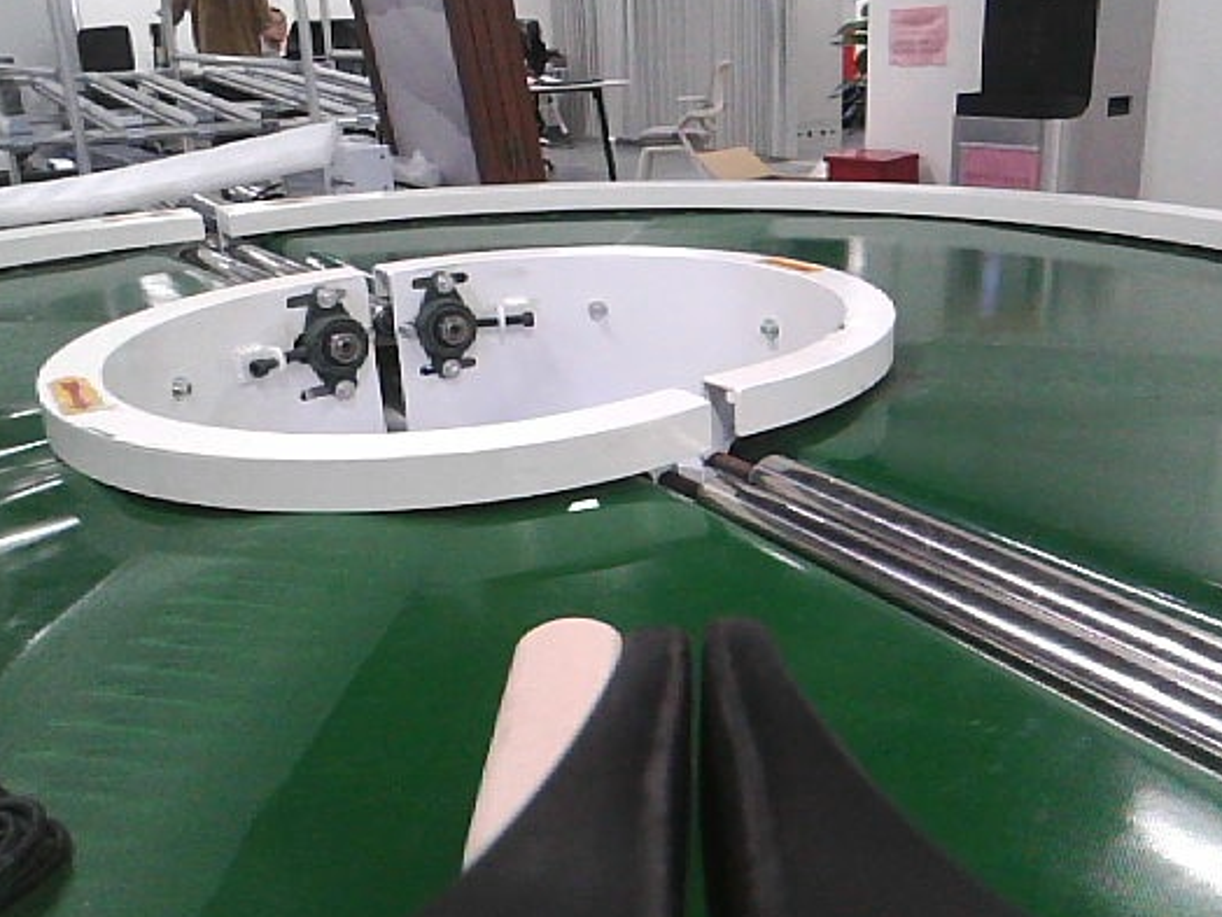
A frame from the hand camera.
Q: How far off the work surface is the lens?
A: The camera is at 25.8 cm.
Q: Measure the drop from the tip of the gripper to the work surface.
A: I'd estimate 19.0 cm.
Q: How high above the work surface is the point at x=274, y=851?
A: It's 0.0 cm up.
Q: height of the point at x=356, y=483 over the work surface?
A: It's 2.3 cm up.
